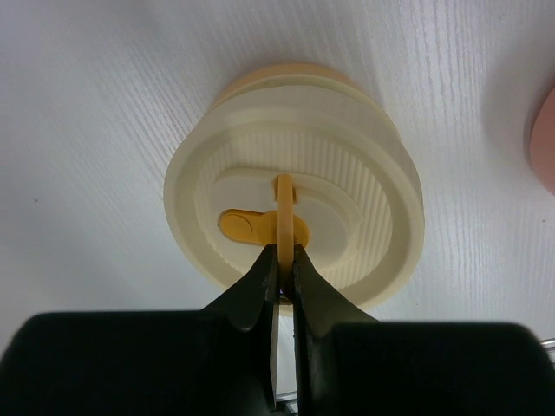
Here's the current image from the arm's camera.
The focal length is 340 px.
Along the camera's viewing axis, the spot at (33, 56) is 17.6 cm out.
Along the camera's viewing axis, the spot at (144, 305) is 29.0 cm out.
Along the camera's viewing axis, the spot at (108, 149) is 20.6 cm out.
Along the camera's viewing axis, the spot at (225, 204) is 14.7 cm out.
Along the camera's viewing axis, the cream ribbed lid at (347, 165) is 13.4 cm out.
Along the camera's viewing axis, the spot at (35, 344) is 3.3 cm out.
